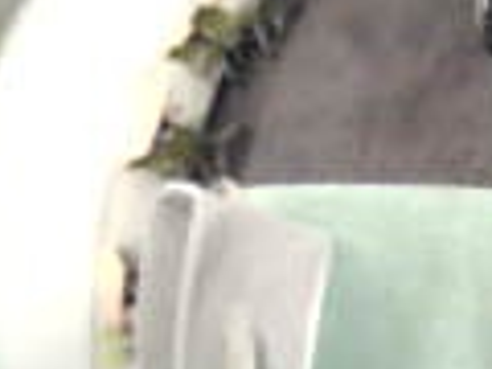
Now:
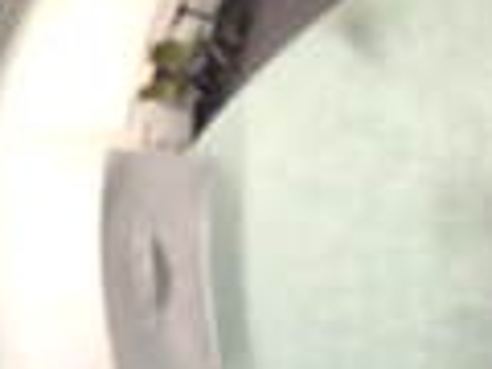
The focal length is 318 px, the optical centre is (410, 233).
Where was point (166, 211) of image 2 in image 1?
[276, 304]
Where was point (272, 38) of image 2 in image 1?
[320, 43]
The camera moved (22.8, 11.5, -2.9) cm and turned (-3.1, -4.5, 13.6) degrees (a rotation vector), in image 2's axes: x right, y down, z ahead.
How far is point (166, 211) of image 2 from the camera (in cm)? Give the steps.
Match in image 1: (276, 304)
Lens distortion: too large to triangulate
Estimated depth ≈ 35.5 cm
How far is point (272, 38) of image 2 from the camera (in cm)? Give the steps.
Match in image 1: (320, 43)
Lens distortion: too large to triangulate
Estimated depth ≈ 179.6 cm
